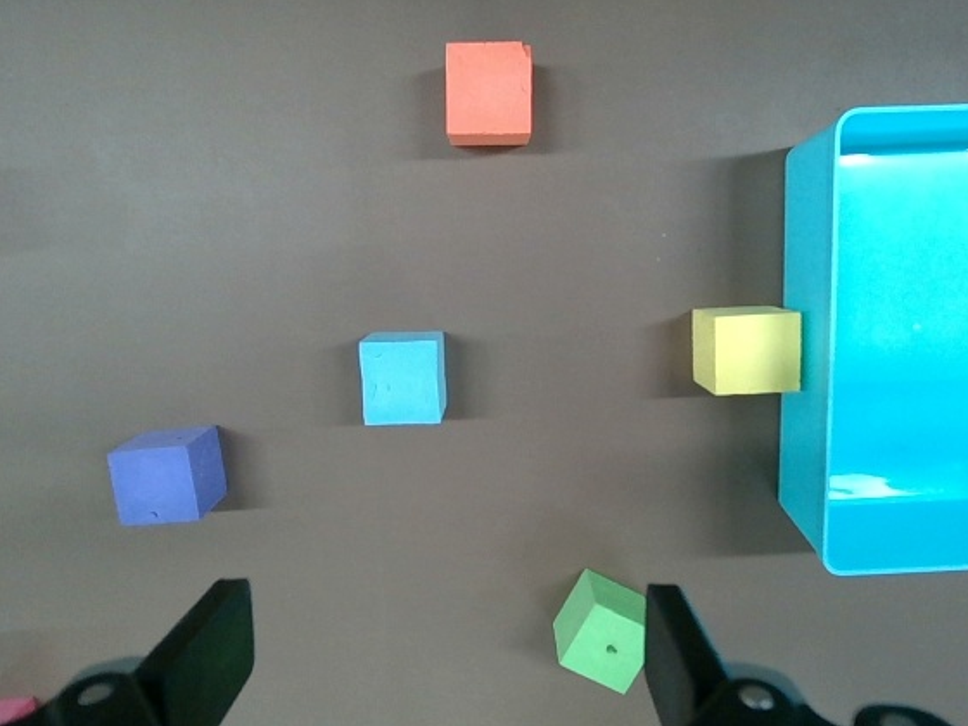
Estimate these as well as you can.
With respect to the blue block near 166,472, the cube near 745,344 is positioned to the right in the frame.
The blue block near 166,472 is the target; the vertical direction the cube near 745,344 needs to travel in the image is down.
